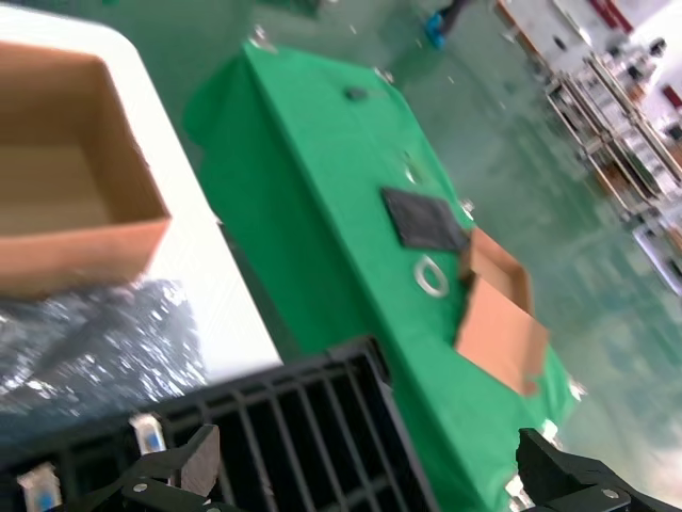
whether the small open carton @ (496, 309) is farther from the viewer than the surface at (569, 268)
No
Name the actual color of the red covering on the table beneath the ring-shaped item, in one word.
Green
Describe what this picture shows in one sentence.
A tilted, slightly blurry view of a workspace shows a green-covered table holding an open cardboard box, a white ring and a dark flat item, next to a white surface with a larger cardboard box and shiny plastic wrapping, with a black slatted crate and dark gripper fingers in the foreground.
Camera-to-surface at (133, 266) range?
Approx. 48.9 centimetres
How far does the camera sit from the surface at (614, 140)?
Approx. 567.5 centimetres
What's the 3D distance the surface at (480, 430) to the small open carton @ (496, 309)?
Approx. 30.3 centimetres
